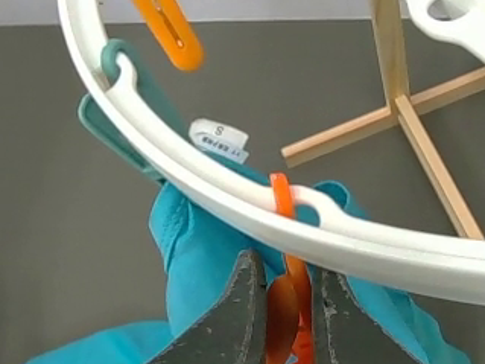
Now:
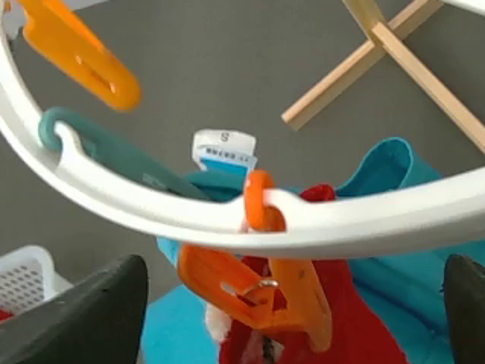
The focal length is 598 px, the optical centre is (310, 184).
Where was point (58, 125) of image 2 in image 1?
moved
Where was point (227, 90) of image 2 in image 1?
hidden
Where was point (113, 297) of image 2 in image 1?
on the gripper
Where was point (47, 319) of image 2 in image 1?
on the gripper
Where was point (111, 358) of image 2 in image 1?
on the gripper
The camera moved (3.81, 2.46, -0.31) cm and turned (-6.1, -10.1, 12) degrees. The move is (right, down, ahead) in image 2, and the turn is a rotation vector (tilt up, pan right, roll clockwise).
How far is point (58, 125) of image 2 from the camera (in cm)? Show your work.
Same point in image 1: it moved, so can't triangulate
Estimated depth: about 16.4 cm
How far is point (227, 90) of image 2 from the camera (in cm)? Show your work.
Same point in image 1: hidden, so can't triangulate
Estimated depth: about 72.4 cm
